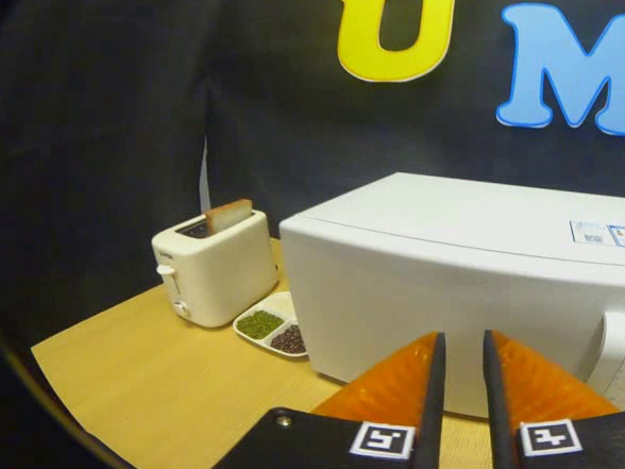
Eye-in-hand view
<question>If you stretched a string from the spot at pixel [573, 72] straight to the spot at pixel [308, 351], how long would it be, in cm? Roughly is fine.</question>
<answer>71</answer>
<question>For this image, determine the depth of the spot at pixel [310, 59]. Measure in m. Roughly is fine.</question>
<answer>0.80</answer>
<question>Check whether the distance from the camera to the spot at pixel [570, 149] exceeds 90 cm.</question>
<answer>no</answer>
